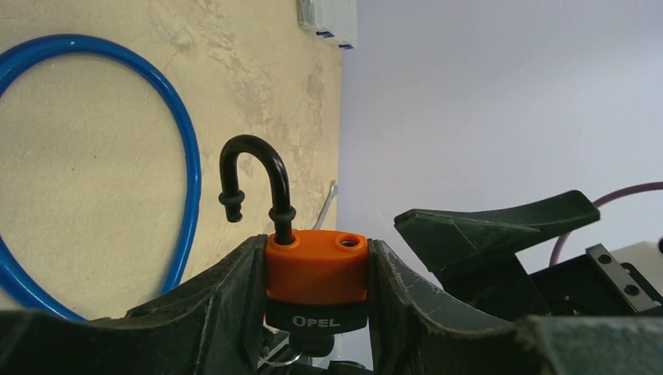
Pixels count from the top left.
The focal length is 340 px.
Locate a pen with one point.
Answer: not visible
What's the range from the camera to the black hooked shackle in m?
Answer: 0.124
